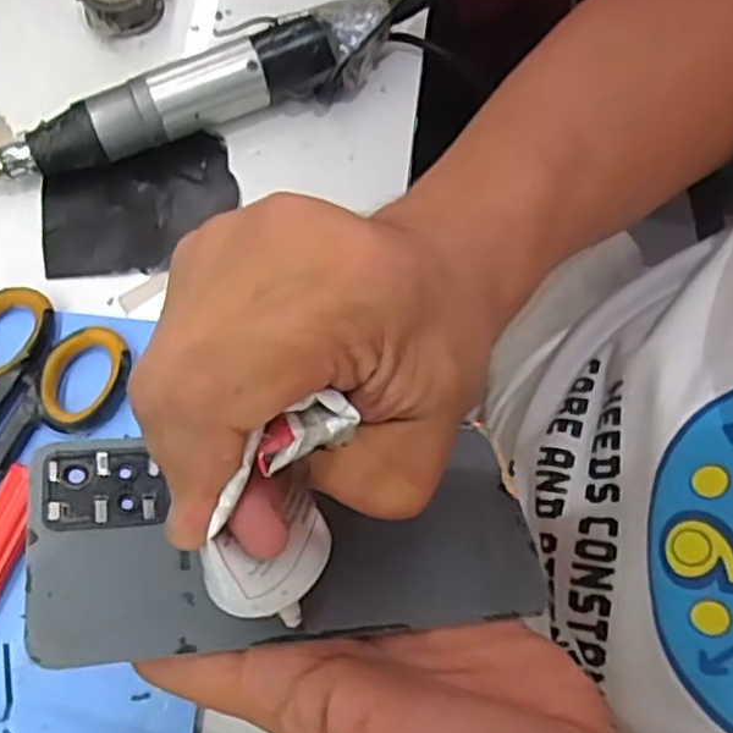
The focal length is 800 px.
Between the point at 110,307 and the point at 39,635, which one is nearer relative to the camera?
the point at 39,635

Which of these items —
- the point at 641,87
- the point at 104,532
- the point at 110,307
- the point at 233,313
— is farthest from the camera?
the point at 110,307

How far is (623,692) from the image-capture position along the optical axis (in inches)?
11.94

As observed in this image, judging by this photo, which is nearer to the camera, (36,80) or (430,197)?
(430,197)

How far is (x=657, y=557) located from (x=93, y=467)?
205mm

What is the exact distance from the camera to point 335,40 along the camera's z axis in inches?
14.78

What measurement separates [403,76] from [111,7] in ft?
0.486

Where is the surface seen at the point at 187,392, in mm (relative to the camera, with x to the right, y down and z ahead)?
(-38, 6, 167)

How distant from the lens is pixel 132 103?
35.6 centimetres

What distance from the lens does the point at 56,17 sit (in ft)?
1.342

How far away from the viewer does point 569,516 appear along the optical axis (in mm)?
340

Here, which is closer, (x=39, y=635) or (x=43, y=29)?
(x=39, y=635)

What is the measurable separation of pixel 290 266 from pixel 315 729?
0.391 feet

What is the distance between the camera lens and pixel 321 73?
37.8 centimetres

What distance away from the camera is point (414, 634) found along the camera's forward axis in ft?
0.805

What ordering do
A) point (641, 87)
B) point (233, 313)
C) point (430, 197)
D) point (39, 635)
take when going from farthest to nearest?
point (641, 87) → point (430, 197) → point (39, 635) → point (233, 313)

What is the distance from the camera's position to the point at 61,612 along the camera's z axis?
21.9cm

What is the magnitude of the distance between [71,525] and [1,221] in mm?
198

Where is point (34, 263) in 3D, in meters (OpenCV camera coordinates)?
(-0.156, -0.049, 0.363)

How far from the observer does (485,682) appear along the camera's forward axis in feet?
0.766

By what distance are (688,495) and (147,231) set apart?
25.5cm

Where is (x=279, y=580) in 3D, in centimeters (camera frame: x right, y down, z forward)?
(-2.3, 5.5, 20.2)

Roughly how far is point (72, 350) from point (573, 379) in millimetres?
222
